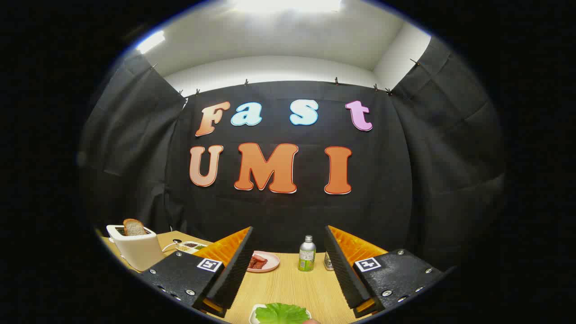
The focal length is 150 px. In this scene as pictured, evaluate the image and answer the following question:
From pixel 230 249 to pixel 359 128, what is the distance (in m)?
1.071

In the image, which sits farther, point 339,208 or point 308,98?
point 308,98

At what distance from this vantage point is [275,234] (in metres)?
0.739

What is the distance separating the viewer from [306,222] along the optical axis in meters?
0.748

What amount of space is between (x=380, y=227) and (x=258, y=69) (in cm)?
223.3

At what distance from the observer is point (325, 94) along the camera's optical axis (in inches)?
42.25

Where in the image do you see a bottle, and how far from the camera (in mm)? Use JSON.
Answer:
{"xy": [307, 254], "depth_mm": 435}

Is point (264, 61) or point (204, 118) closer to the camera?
point (204, 118)

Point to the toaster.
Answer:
(135, 248)

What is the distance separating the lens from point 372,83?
151.0 centimetres

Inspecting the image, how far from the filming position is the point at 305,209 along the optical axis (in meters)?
0.767

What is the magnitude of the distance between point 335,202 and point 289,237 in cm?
33.4

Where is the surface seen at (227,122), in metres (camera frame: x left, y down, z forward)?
(0.494, -0.401, 1.003)

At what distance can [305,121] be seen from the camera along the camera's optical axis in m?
0.961

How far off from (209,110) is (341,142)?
114.0 centimetres

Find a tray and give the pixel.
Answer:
(252,318)

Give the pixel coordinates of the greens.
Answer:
(282, 313)

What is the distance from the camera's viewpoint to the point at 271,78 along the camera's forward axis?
1406mm

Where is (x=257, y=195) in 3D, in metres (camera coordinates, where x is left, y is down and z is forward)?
(0.199, 0.177, 0.809)

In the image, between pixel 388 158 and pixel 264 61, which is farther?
pixel 264 61

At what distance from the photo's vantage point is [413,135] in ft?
2.551
